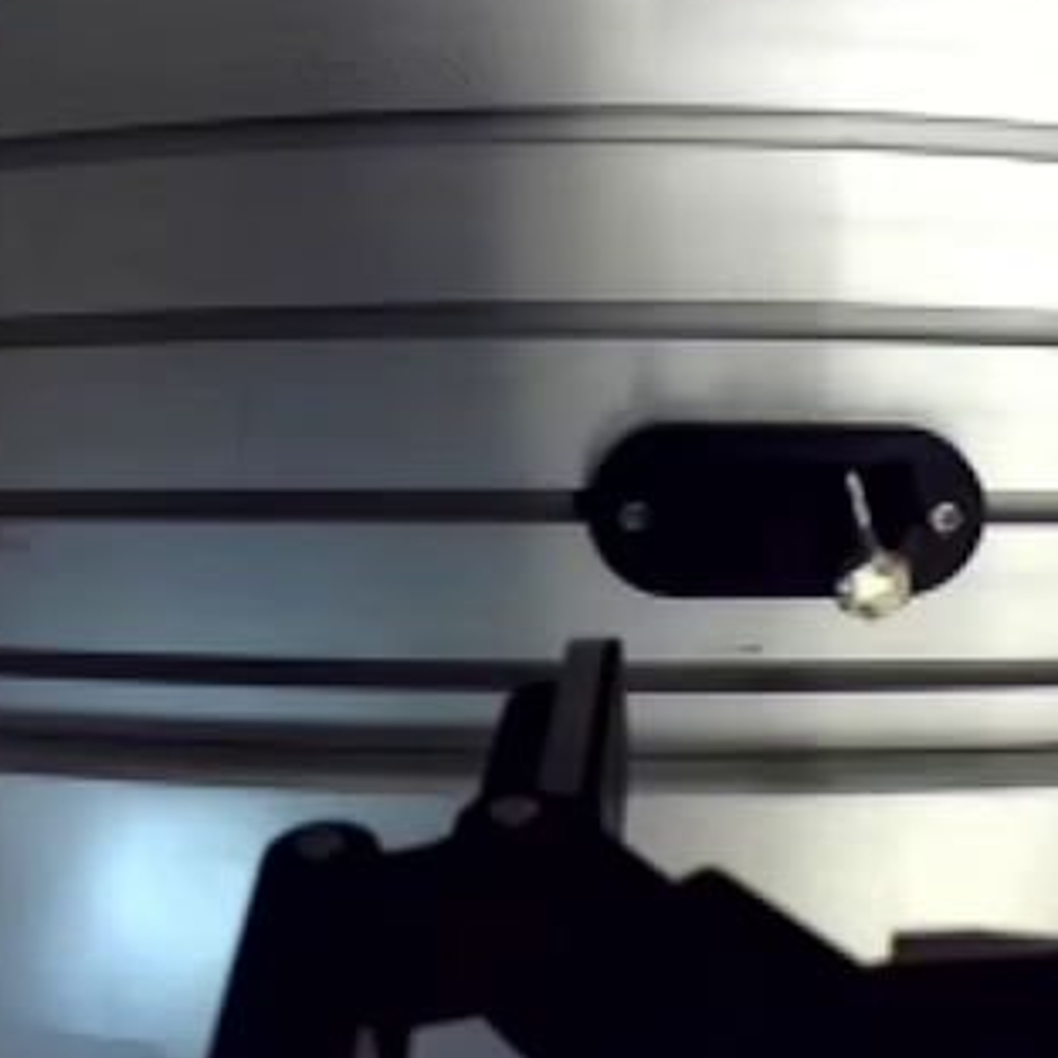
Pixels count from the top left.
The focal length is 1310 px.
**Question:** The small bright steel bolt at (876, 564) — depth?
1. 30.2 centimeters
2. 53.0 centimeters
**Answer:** 1

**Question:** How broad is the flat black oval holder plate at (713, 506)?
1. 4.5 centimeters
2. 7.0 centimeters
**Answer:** 1

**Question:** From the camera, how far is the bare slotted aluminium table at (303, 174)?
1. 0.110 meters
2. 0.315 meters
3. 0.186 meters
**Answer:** 2

